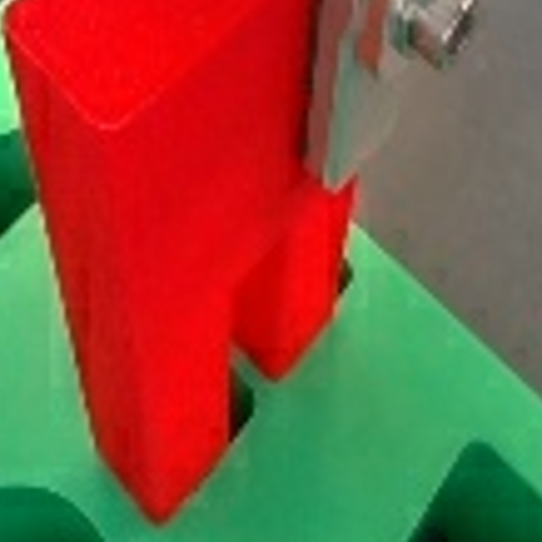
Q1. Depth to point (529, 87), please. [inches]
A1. 12.1

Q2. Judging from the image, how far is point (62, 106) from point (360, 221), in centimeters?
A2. 18.1

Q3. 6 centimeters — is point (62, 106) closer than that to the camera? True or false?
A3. false

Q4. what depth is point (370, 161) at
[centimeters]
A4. 28.8

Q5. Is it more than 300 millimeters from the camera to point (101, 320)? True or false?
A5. false

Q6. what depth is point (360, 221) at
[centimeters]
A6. 27.7

